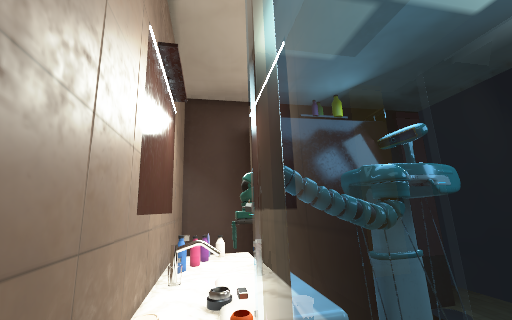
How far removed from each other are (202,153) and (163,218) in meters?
1.35

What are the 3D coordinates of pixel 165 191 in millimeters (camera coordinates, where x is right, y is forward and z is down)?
(-564, 1459, 196)

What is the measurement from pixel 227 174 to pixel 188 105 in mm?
942

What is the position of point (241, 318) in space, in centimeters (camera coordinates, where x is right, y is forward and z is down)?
(-3.6, 58.7, 39.7)

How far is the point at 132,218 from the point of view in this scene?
2.650 feet

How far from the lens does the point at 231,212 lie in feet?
8.57

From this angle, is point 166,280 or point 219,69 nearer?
point 166,280

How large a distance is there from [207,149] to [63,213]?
2311mm

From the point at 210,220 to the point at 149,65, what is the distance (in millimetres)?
1861

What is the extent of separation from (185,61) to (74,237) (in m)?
1.97

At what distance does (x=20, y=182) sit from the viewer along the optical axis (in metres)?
0.32

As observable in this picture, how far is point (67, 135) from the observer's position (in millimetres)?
426

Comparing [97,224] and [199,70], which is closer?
[97,224]

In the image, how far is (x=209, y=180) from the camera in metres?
2.64

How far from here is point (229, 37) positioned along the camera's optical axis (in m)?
1.83

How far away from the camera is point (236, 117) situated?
2863mm

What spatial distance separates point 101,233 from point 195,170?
6.835 feet

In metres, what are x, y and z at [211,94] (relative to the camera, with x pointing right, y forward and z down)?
(-0.517, 2.718, -0.761)

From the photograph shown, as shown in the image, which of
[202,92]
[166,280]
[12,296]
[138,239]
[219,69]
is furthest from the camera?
[202,92]

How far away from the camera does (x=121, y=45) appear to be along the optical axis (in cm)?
69.3

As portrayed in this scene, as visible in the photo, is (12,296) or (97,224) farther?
(97,224)

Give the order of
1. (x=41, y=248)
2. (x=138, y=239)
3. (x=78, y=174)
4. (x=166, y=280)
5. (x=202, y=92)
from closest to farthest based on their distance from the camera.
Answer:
1. (x=41, y=248)
2. (x=78, y=174)
3. (x=138, y=239)
4. (x=166, y=280)
5. (x=202, y=92)

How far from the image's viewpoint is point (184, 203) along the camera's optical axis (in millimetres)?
2530
